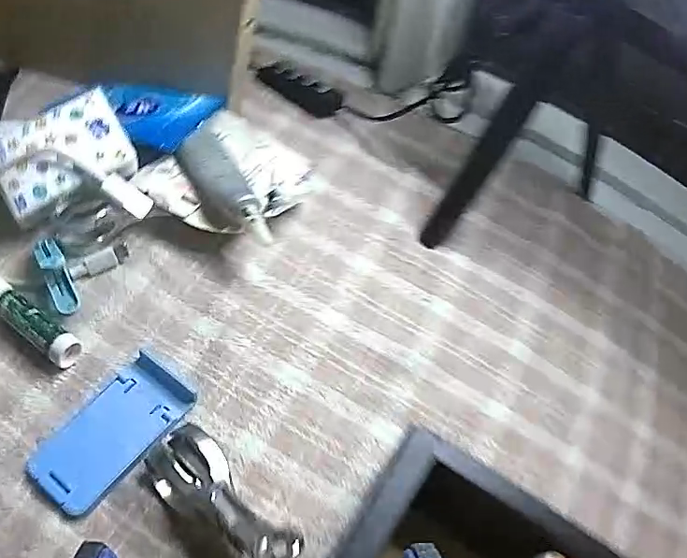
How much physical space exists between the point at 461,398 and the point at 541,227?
150 millimetres

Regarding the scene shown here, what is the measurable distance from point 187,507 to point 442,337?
15.4 centimetres

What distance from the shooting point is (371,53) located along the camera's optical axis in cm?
42.4

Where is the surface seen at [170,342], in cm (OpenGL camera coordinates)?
(-8.2, -2.9, -26.3)

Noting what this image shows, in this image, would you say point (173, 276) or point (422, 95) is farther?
point (422, 95)

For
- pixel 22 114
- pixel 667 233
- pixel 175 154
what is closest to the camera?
pixel 175 154

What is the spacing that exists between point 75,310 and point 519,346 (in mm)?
229

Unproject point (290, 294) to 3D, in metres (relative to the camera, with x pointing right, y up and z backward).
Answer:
(-0.027, -0.008, -0.291)

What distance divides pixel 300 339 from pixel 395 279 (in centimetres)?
6.7

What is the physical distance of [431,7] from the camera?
36.8cm

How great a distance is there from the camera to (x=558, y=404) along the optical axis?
0.284 meters

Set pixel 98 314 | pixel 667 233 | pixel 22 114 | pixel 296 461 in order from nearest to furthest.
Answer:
pixel 296 461 < pixel 98 314 < pixel 22 114 < pixel 667 233

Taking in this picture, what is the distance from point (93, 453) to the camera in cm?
21.8

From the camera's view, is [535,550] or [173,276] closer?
[535,550]

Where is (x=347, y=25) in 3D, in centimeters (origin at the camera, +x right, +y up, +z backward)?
(0.9, 20.8, -43.8)

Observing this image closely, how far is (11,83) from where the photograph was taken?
0.373 metres

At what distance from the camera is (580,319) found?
12.73 inches

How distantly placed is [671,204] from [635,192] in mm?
34

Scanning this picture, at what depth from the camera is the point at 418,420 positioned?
0.859 ft

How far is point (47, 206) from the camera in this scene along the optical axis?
0.275 meters

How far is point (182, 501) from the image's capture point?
21.1cm

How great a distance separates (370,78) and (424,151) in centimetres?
8.7
